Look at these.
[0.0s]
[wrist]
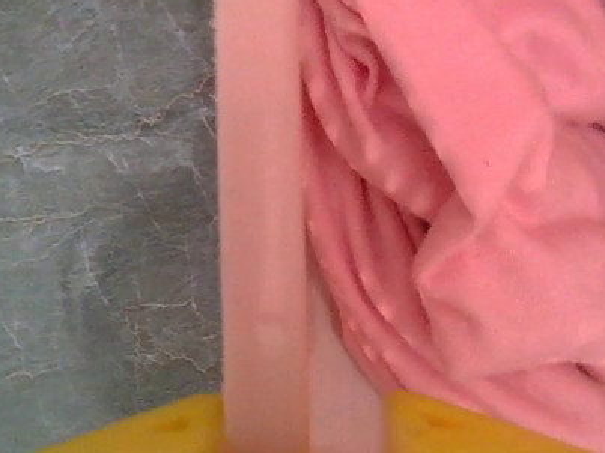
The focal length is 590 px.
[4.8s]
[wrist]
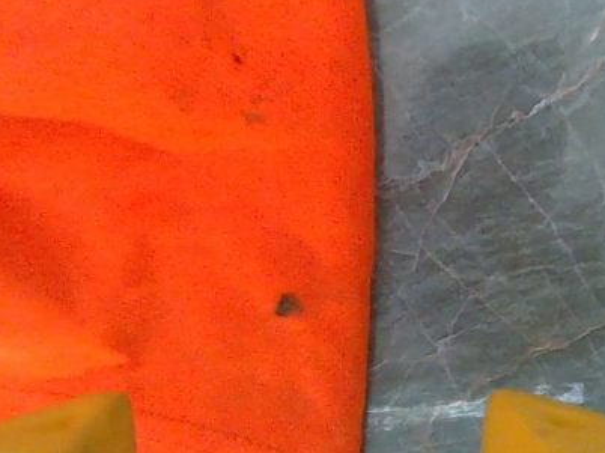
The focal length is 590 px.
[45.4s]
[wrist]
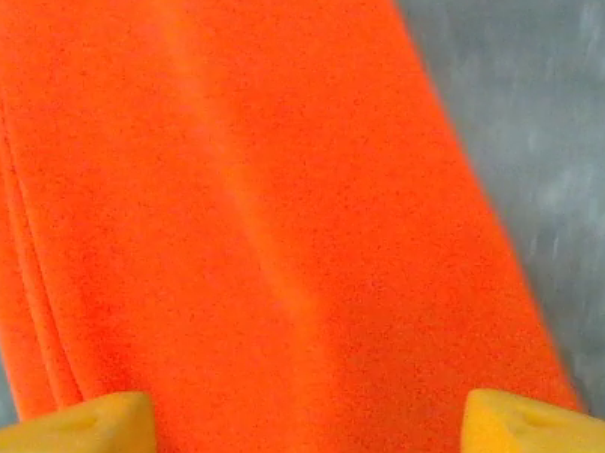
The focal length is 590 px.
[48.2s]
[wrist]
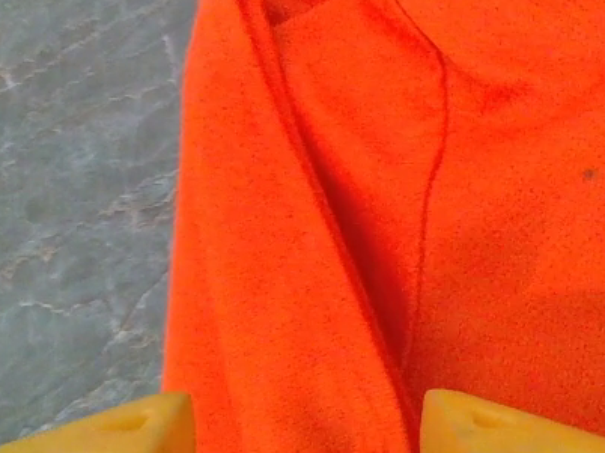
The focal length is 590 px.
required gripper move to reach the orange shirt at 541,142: 5.5 cm to the right, then 2.3 cm up, then 6.2 cm forward
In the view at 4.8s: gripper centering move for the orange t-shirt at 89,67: 4.8 cm to the left, then 4.2 cm up
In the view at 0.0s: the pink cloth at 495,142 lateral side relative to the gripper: right
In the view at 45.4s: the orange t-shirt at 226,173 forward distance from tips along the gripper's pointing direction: 9.7 cm
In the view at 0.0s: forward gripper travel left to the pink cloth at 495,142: 3.2 cm
